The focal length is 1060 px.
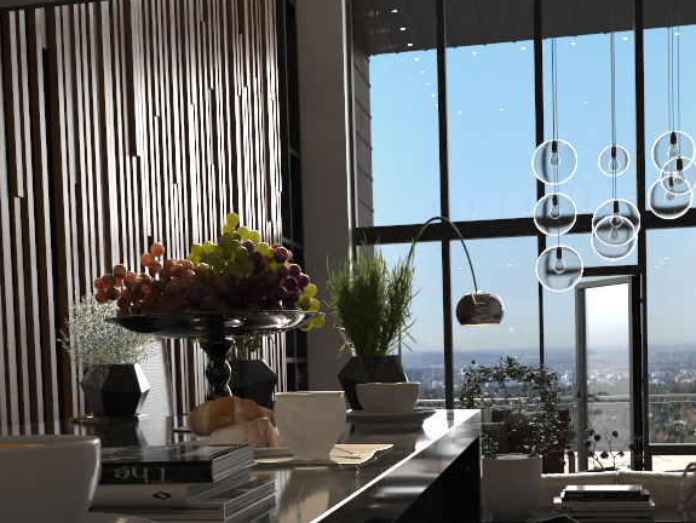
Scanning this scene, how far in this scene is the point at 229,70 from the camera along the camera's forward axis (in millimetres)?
7291

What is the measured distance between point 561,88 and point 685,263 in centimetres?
190

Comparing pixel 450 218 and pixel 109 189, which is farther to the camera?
pixel 450 218

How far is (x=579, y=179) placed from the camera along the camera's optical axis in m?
9.71

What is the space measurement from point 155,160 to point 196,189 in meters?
0.68

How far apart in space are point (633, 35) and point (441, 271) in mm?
2617

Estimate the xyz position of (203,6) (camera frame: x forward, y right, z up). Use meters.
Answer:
(6.86, -0.89, 1.55)

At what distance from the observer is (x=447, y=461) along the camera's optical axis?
149 cm

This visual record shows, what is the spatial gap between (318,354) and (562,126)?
2969 mm

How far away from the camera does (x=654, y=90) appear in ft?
31.7

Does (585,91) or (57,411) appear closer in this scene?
(57,411)

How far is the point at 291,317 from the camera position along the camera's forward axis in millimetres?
1684

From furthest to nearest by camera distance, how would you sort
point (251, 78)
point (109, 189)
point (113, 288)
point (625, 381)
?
1. point (625, 381)
2. point (251, 78)
3. point (109, 189)
4. point (113, 288)

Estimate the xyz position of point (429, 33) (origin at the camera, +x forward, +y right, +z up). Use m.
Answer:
(10.08, 0.73, 2.03)

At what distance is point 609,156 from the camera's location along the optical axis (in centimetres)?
612

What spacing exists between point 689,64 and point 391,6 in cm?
269

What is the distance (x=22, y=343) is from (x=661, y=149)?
11.4 ft

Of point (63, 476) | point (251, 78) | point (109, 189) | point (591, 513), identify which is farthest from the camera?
point (251, 78)

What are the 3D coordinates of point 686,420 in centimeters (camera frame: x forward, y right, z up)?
(933, 300, -141)

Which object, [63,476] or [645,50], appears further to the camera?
[645,50]

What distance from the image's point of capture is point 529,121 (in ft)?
32.3

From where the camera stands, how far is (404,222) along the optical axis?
9972 mm

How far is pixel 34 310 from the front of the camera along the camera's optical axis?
4277 millimetres
